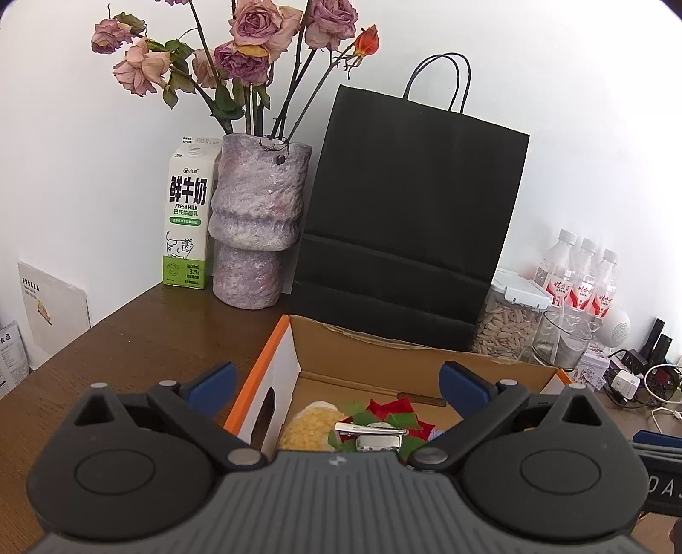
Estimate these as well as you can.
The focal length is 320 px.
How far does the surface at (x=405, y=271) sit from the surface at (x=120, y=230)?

578 mm.

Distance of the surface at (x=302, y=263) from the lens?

414 mm.

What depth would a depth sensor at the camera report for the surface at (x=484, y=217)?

359 mm.

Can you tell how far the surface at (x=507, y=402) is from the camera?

79 mm.

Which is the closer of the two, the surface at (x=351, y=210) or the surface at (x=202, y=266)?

The surface at (x=351, y=210).

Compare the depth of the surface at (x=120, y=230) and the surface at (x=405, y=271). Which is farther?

The surface at (x=120, y=230).

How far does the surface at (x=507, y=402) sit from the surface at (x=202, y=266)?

464 mm.

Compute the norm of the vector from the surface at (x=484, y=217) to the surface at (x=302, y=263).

241 mm.

